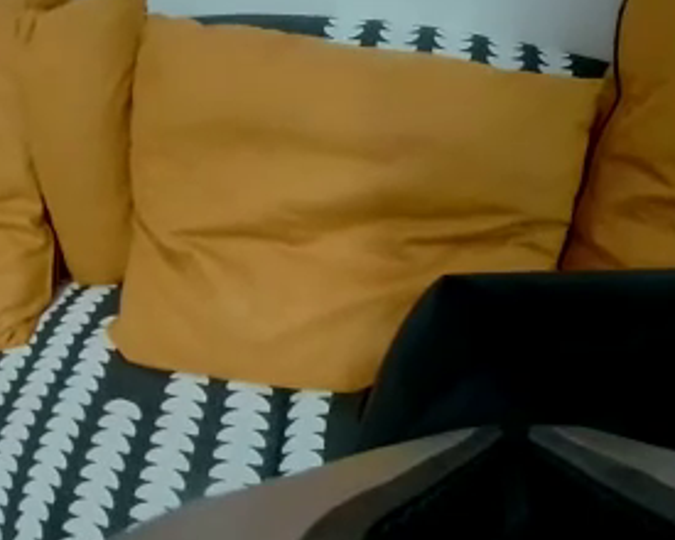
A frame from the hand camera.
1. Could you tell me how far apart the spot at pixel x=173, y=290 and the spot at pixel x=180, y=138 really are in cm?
roughly 13.9 centimeters
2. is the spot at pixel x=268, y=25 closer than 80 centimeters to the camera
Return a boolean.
true
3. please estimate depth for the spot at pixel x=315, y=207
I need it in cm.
roughly 34.1 centimeters
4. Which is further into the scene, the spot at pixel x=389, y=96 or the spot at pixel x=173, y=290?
the spot at pixel x=173, y=290
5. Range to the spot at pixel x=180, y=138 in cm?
roughly 36.6 centimeters
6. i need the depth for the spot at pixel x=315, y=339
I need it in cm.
roughly 34.1 centimeters
